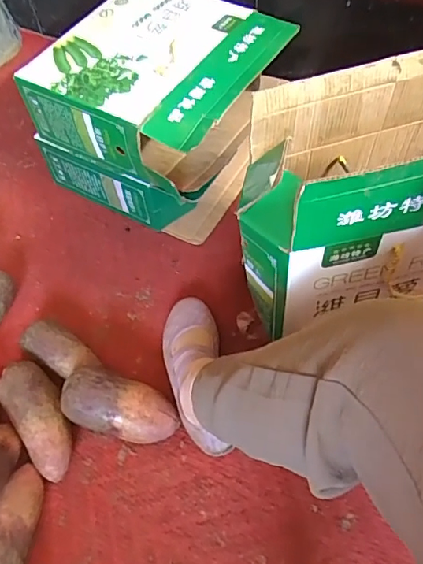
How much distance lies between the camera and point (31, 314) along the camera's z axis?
835mm

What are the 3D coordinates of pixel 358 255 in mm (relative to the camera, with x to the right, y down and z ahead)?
(144, -27, 493)

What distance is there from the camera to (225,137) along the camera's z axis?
83.0 centimetres

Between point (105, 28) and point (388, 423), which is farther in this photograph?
point (105, 28)

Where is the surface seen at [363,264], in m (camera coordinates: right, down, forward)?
(0.154, -0.019, 0.508)

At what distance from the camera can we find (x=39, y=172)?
3.279 feet

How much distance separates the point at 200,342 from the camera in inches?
28.81

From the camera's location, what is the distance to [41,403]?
2.284 ft

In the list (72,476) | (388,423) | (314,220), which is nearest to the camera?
(388,423)

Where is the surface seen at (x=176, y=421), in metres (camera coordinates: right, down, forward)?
(-0.049, 0.192, 0.706)

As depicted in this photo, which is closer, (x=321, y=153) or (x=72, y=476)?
(x=321, y=153)

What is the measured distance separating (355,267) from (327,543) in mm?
374

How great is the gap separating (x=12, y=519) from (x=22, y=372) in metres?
0.185

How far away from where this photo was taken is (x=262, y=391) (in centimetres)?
43.2

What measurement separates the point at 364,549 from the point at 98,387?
1.284ft

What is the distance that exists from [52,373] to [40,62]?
1.578ft

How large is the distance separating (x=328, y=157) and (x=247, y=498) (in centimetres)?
45.7

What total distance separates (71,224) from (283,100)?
1.913ft

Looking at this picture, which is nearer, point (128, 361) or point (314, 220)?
point (314, 220)

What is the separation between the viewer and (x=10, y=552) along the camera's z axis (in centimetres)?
61.6

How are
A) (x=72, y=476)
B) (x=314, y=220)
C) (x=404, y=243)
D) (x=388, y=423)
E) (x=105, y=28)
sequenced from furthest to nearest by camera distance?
(x=105, y=28), (x=72, y=476), (x=404, y=243), (x=314, y=220), (x=388, y=423)

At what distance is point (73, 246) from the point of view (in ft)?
2.961

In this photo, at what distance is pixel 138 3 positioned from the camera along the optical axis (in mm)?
798
